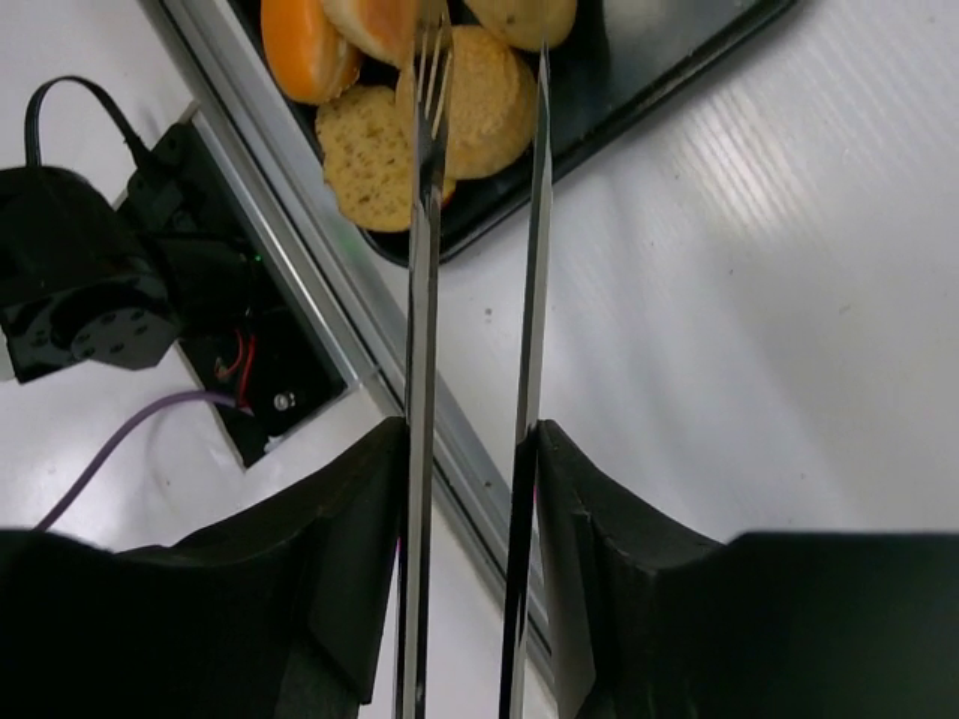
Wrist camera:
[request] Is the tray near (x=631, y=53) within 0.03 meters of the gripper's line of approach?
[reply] Nope.
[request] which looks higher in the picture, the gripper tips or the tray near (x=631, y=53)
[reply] The tray near (x=631, y=53).
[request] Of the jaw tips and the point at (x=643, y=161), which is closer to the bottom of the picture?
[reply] The jaw tips.
